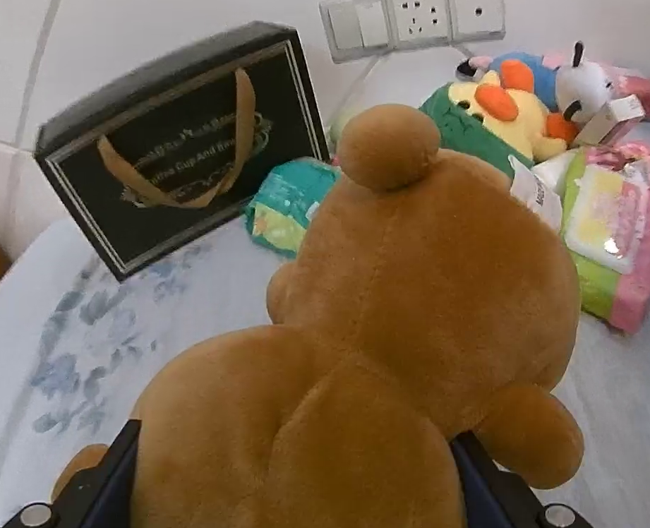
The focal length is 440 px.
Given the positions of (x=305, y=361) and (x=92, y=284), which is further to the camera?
(x=92, y=284)

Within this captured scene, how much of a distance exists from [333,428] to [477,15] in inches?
23.59

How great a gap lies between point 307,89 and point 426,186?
0.364 m

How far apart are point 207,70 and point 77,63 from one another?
257 mm

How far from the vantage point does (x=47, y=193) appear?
582mm

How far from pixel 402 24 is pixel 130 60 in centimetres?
35.5

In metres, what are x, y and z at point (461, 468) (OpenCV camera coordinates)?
(0.032, 0.046, 0.088)

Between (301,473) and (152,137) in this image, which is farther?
(152,137)

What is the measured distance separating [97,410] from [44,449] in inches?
2.67

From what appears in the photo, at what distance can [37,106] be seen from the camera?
1.609 feet

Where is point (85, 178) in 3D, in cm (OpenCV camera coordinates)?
(-22.4, -8.7, 36.2)

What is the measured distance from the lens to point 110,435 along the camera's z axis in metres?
0.306

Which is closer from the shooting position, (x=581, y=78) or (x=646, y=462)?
(x=646, y=462)

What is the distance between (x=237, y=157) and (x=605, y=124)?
0.358 m

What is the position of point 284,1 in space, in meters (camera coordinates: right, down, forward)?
(-0.044, -0.332, 0.473)

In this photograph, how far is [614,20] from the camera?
49.9 cm

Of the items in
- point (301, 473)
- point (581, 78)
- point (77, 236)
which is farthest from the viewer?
point (77, 236)

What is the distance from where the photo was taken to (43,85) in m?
0.474

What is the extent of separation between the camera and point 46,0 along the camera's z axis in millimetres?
398

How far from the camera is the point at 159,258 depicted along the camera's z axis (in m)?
0.453

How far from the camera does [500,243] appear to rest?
0.102 meters

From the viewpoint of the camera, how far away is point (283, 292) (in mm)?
126

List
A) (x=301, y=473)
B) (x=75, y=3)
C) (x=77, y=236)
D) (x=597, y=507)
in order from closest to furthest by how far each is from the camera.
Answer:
1. (x=301, y=473)
2. (x=597, y=507)
3. (x=75, y=3)
4. (x=77, y=236)
